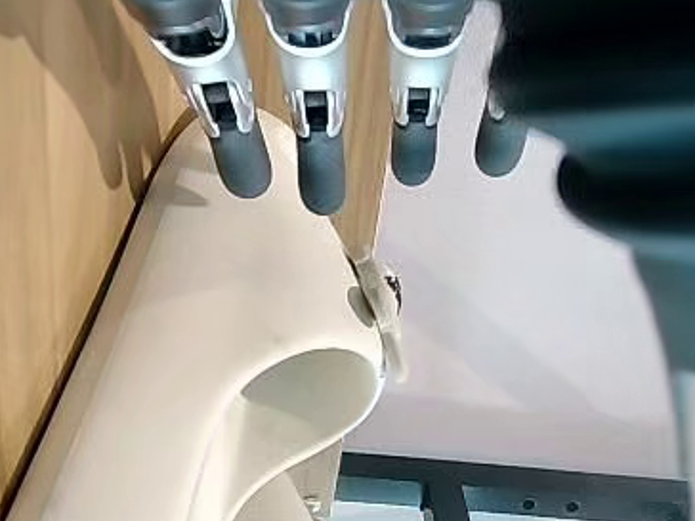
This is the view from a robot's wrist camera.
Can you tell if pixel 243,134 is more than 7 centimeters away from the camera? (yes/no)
Yes
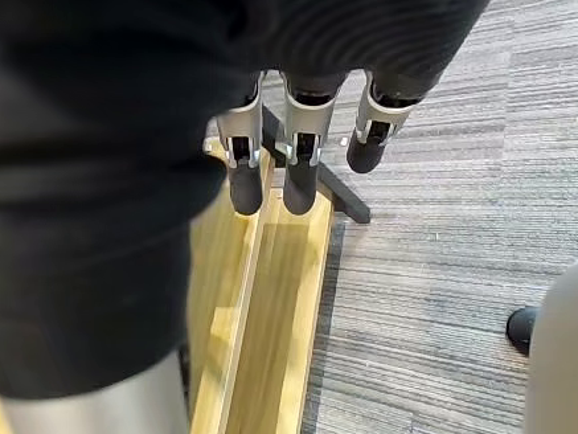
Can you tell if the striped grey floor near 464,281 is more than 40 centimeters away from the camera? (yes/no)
Yes
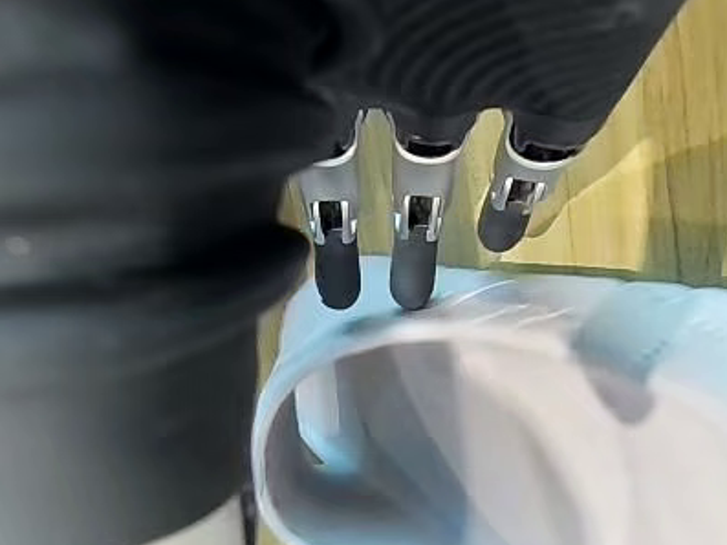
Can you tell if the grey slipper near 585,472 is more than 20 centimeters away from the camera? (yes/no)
No
